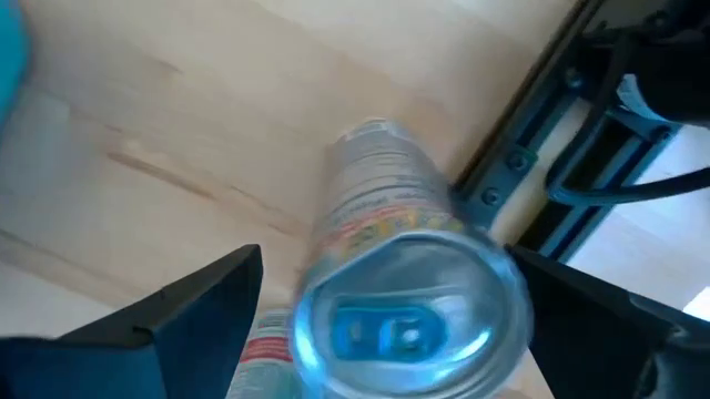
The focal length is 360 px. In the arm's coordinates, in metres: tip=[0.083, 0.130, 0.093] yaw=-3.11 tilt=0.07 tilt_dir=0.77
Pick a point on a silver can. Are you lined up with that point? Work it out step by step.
Silver can: pixel (411, 330)
Going straight down, the gripper lands at: (387, 260)
Offset right in the image: about 0.005 m
Offset up in the image: about -0.001 m
Image right, in the arm's axes = (cos(yaw), sin(yaw)) = (cos(-3.11), sin(-3.11)) = (-1.000, -0.032)
Image up, in the arm's axes = (-sin(yaw), cos(yaw)) = (0.032, -1.000)
Move = offset right * image right + offset up * image up = 0.005 * (-1.000, -0.032) + (-0.001) * (0.032, -1.000) = (-0.005, 0.001) m
Target = tip + move = (0.083, 0.130) + (-0.005, 0.001) = (0.078, 0.131) m
Distance to move = sqrt((-0.005)^2 + 0.001^2) = 0.005 m
Lined up (within 0.02 m)? 0.005 < 0.02, so yes
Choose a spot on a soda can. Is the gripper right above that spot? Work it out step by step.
Soda can: pixel (264, 380)
Going straight down, the gripper lands at: (387, 260)
Offset right in the image: about -0.056 m
Offset up in the image: about -0.095 m
Image right, in the arm's axes = (cos(yaw), sin(yaw)) = (cos(-3.11), sin(-3.11)) = (-1.000, -0.032)
Image up, in the arm's axes = (-sin(yaw), cos(yaw)) = (0.032, -1.000)
Move = offset right * image right + offset up * image up = -0.056 * (-1.000, -0.032) + (-0.095) * (0.032, -1.000) = (0.053, 0.097) m
Target = tip + move = (0.083, 0.130) + (0.053, 0.097) = (0.136, 0.227) m
Distance to move = sqrt(0.053^2 + 0.097^2) = 0.111 m
Lined up (within 0.02 m)? 0.111 >= 0.02, so no
